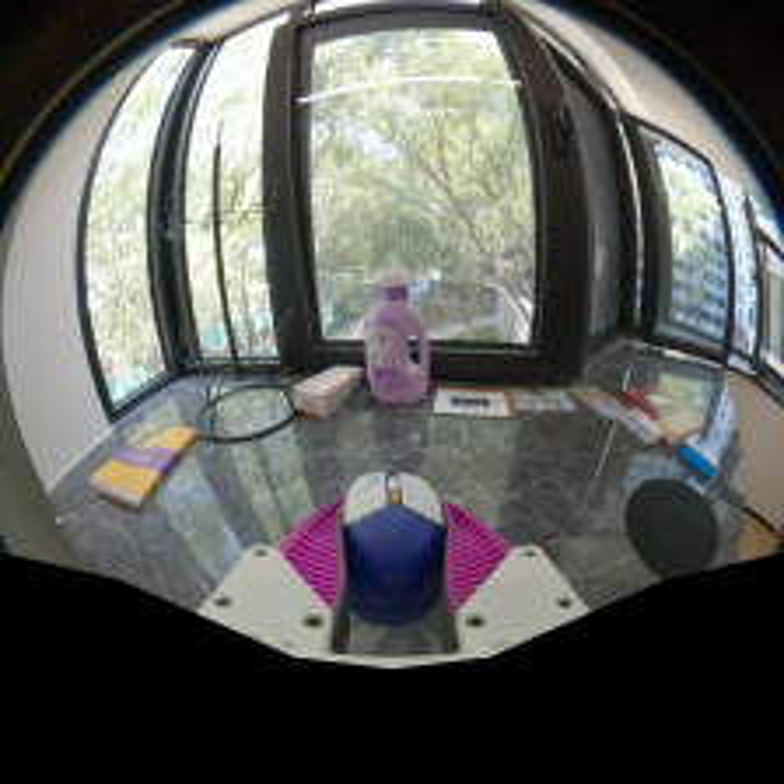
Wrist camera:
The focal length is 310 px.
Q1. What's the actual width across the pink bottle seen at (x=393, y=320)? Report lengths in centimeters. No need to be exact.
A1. around 12 cm

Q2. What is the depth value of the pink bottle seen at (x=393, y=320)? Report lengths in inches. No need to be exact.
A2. around 23 in

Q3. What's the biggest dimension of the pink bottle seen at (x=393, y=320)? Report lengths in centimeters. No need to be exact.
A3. around 27 cm

